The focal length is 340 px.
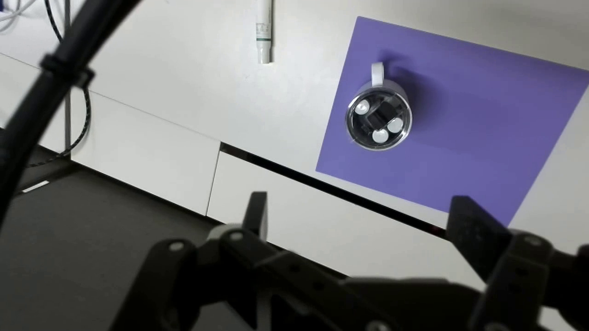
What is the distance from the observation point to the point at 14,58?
0.71 m

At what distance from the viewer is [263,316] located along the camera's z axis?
0.10 m

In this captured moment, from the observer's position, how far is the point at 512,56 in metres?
0.47

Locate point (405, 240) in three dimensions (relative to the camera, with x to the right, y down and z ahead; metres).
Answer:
(0.197, 0.133, 0.613)

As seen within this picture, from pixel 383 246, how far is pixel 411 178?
0.15 m

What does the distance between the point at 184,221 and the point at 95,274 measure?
0.605ft

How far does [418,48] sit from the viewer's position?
0.49 metres

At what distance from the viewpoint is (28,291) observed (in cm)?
52.1

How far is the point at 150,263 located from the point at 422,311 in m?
0.08

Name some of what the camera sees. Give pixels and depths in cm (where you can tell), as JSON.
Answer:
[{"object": "lid", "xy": [363, 126], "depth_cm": 46.3}, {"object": "cable", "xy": [88, 111]}]

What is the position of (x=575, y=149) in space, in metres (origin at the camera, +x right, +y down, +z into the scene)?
(0.405, -0.026, 0.491)

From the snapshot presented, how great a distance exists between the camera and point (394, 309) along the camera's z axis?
8.5 centimetres

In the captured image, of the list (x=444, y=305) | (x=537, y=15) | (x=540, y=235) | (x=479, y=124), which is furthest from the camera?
(x=540, y=235)

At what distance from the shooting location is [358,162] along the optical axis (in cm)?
57.9

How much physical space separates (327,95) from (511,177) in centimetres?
31.4

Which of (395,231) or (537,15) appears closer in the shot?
(537,15)

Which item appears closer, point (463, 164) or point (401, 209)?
point (463, 164)

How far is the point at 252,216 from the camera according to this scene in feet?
0.43
